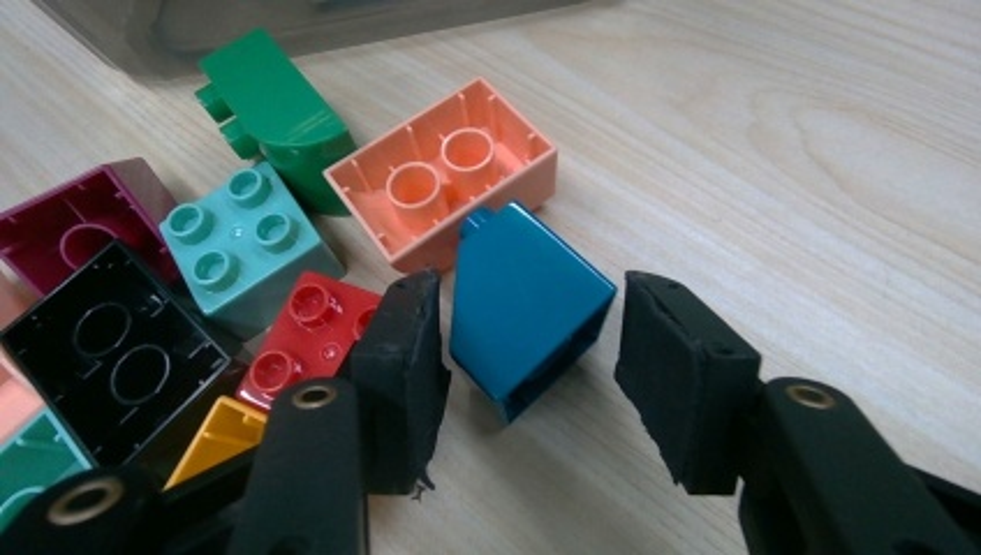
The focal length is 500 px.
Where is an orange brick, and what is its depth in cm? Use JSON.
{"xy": [447, 174], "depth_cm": 12.4}
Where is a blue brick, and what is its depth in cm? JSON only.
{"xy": [526, 304], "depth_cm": 8.7}
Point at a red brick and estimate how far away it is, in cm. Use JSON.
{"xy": [304, 336], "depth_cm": 11.1}
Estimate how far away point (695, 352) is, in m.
0.069
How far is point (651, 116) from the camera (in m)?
0.151
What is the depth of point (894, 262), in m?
0.126
